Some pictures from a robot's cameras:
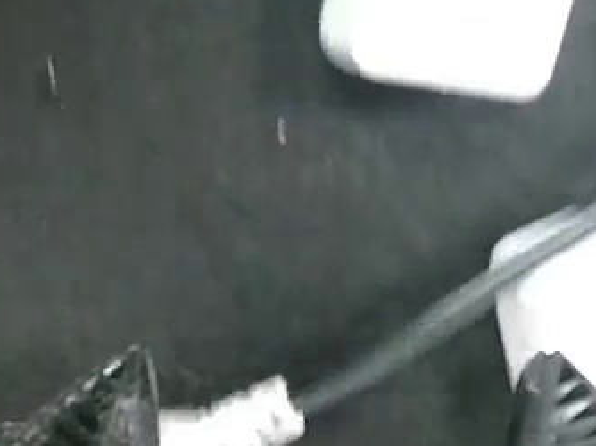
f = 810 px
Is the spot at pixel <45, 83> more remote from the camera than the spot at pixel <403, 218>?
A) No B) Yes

A

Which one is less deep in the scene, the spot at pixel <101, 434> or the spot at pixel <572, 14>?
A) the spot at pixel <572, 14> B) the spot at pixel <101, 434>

B

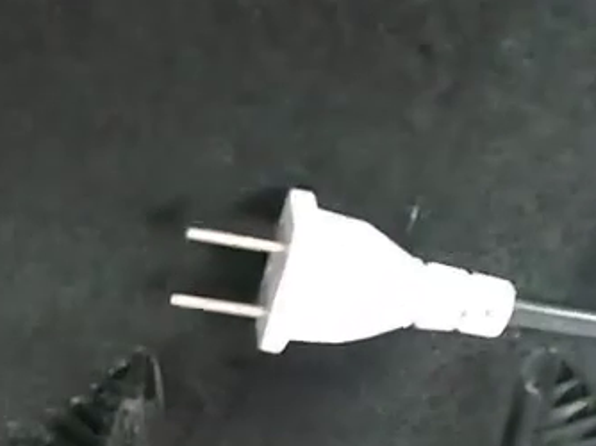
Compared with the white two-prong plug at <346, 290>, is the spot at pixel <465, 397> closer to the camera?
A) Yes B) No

B

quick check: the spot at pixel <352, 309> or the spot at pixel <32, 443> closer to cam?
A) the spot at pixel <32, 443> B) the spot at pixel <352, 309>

A

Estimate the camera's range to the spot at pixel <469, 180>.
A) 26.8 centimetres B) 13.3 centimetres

B

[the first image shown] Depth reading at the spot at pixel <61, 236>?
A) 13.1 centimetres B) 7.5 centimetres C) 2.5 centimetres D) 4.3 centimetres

A

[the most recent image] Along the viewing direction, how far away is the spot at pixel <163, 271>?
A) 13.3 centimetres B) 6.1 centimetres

A

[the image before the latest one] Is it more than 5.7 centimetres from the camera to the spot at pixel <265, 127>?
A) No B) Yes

B

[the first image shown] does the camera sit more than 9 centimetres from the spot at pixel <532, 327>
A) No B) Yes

B

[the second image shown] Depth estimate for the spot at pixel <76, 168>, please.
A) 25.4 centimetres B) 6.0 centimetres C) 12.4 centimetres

C

